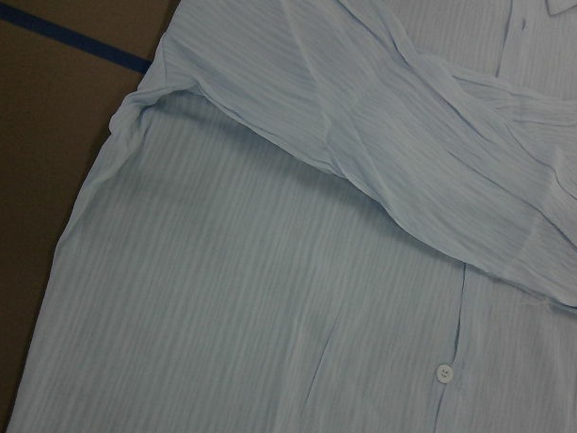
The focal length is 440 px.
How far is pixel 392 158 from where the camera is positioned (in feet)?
1.037

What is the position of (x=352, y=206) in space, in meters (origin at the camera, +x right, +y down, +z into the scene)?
(0.045, -0.007, 0.306)

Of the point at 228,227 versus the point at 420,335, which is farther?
the point at 420,335

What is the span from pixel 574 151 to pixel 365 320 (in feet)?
0.805

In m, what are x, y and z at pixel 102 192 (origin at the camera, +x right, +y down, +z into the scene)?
(-0.109, -0.014, 0.257)

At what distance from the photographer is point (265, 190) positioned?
0.947ft

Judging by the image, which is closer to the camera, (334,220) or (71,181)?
(71,181)

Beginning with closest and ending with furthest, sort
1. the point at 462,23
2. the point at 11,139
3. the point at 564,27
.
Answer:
the point at 11,139 → the point at 462,23 → the point at 564,27

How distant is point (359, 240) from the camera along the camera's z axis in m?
0.303

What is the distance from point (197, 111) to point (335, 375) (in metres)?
0.192

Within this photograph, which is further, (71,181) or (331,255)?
(331,255)

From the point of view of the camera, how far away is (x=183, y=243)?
0.877ft

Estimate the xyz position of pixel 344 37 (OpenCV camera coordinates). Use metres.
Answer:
(0.042, -0.133, 0.326)

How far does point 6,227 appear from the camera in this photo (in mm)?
241

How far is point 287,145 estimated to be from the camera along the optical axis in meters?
0.293

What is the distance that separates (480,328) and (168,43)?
0.964 feet

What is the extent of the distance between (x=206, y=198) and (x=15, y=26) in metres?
0.150

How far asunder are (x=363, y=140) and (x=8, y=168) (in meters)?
0.223

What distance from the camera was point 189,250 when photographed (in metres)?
0.268

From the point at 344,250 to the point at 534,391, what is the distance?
18.4 centimetres

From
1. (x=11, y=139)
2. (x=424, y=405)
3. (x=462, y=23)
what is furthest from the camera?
(x=462, y=23)

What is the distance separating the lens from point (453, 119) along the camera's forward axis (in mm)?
342

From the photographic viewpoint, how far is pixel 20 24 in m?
0.260
